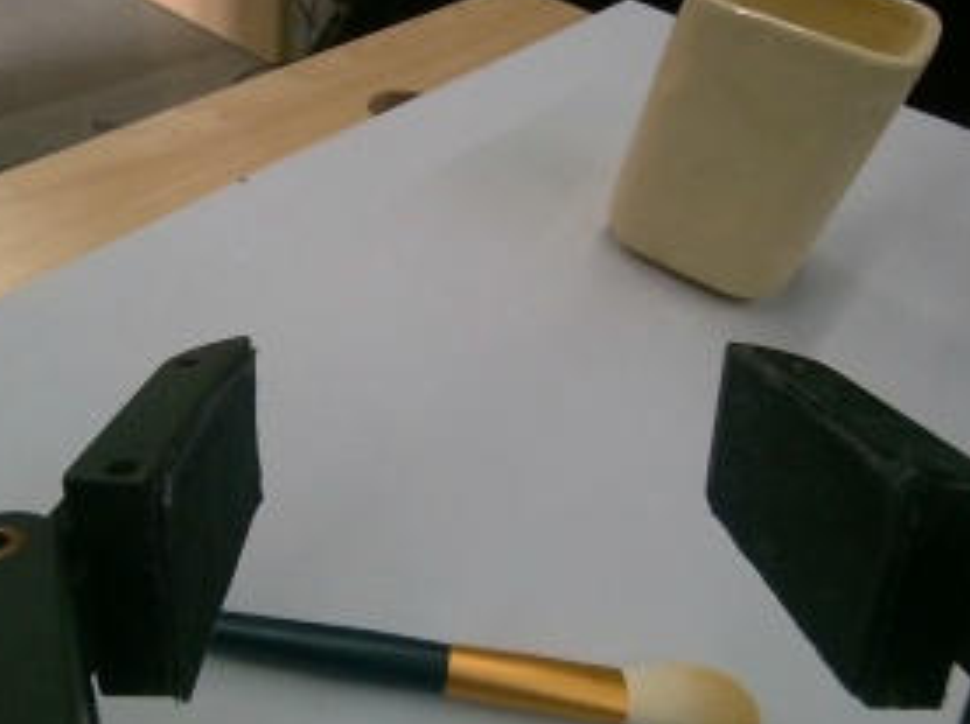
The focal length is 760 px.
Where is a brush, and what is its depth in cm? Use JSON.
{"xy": [681, 704], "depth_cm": 18.9}
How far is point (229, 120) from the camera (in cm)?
42.2
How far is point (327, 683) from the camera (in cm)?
19.6
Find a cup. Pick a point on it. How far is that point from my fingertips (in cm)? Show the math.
Where the fingertips would meet: pixel (477, 395), depth ≈ 11.2 cm
Cup: pixel (800, 47), depth ≈ 25.6 cm
Ahead = object depth - fingertip depth = 25.6 - 11.2 = 14.4 cm
Right of the fingertips ≈ 12.3 cm
Down from the fingertips ≈ -11.6 cm
Straight-line distance = √(ahead² + right² + down²) = √(14.4² + 12.3² + (-11.6)²) = 22.2 cm
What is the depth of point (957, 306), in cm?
35.2
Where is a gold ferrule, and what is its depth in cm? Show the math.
Position in the image: (527, 683)
Edges: (451, 670), (624, 699)
Size in pixels = √((624 - 451)² + (699 - 670)²) = 175 px
Real size ≈ 4.4 cm
Distance from the camera = focal length · real size / size in pixels = 760 · 4.4 / 175 = 19.1 cm
